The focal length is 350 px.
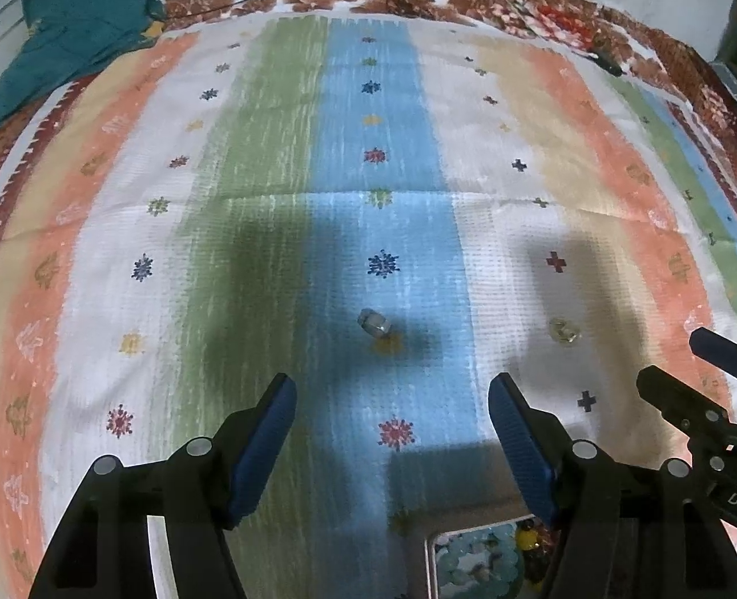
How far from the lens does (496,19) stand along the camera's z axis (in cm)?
47.9

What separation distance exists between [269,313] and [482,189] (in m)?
0.205

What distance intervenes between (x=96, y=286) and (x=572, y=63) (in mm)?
755

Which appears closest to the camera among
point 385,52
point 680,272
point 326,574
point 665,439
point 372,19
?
point 326,574

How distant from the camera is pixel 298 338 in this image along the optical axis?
0.223 m

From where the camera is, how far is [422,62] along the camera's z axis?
37.5cm

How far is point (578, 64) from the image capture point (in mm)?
452

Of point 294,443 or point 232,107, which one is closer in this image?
point 294,443

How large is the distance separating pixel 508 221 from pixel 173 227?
276mm

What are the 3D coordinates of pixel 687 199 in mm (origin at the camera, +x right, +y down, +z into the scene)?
(456, -143, 333)

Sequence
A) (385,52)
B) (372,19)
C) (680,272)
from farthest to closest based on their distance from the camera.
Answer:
1. (372,19)
2. (385,52)
3. (680,272)

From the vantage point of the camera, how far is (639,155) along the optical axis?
13.83 inches

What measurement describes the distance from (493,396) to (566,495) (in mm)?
51

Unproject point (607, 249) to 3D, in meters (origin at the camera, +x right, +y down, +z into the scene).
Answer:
(0.221, -0.046, 0.269)

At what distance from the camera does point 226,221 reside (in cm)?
25.5

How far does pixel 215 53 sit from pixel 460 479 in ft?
1.828

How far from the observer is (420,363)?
0.223m

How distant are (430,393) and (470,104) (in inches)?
12.47

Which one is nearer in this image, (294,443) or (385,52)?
(294,443)

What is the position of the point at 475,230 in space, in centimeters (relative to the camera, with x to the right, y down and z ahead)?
(8.4, -5.4, 26.5)

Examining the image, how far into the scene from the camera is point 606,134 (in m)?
0.357

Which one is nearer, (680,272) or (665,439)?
(665,439)

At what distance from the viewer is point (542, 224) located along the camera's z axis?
27.2 cm
